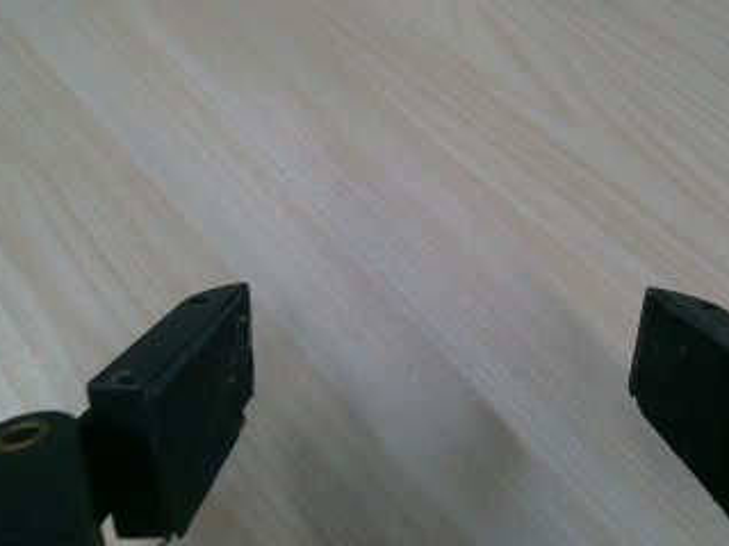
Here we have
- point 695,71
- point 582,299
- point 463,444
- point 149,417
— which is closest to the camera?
point 149,417

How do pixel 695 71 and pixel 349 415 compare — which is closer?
pixel 349 415

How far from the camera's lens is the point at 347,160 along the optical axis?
0.155m

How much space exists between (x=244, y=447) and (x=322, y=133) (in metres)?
0.097

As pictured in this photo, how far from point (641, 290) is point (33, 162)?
0.180m

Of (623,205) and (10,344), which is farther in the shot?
(623,205)

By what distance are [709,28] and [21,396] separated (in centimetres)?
28.4

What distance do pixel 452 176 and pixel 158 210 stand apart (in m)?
0.088

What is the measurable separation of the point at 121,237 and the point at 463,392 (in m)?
0.099

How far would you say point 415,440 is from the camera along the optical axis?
11.8 centimetres

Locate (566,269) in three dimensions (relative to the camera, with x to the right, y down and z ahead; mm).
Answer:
(60, -1, 144)

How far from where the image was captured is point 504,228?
149 millimetres

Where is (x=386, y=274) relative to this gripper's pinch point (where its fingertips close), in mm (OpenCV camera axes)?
(-9, -6, 27)

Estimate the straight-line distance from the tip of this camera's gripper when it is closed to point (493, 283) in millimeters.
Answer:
36

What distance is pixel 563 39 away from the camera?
19.4cm

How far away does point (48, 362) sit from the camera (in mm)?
120

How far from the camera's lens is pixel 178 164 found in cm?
14.9

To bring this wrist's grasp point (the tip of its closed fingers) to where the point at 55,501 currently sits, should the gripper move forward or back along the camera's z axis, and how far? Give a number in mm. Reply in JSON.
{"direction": "back", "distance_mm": 61}

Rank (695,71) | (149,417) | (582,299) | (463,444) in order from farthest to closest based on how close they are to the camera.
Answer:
1. (695,71)
2. (582,299)
3. (463,444)
4. (149,417)

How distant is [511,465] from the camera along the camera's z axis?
0.386 ft

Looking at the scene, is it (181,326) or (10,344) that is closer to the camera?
(181,326)

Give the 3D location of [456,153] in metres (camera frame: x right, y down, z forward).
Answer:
(0.030, -0.039, 0.161)

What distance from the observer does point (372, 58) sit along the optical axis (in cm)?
17.8

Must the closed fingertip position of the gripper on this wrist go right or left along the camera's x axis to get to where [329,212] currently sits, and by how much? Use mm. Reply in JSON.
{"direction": "left", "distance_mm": 26}

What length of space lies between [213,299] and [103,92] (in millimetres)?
110

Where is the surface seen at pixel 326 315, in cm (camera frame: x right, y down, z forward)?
(-1.0, 1.1, 13.1)

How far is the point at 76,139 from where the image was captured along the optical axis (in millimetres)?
149
